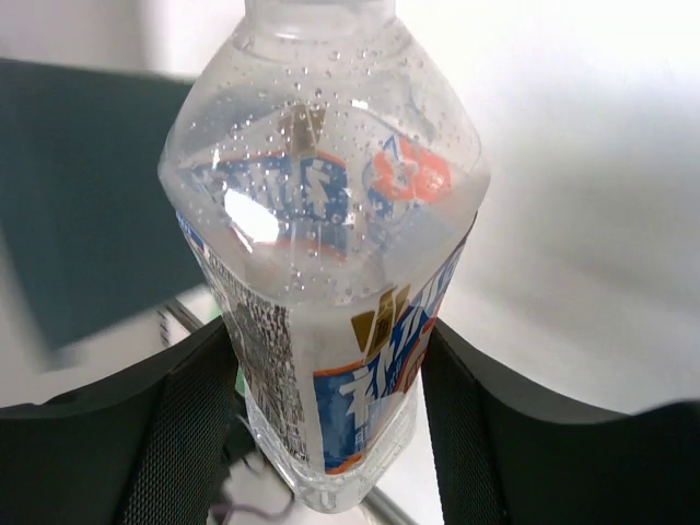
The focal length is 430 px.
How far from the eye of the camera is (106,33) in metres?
0.599

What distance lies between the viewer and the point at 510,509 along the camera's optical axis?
2.78 inches

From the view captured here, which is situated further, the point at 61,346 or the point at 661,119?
the point at 61,346

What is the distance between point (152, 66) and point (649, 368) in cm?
69.1

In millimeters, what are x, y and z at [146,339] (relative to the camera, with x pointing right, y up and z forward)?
(-408, -141, 851)

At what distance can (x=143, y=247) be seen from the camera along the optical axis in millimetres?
279

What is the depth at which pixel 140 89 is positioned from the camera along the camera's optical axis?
283 mm

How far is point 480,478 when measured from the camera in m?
0.080

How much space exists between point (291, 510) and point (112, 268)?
544 mm

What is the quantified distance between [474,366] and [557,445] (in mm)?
44

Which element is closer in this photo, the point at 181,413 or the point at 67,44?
the point at 181,413

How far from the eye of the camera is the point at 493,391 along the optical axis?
3.17 inches

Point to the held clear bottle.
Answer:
(328,273)

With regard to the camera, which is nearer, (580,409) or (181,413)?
(580,409)

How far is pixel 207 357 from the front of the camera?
11.0cm

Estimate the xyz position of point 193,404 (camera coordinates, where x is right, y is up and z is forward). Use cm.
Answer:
(-3.6, -3.1, 9.8)

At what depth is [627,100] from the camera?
22.9cm
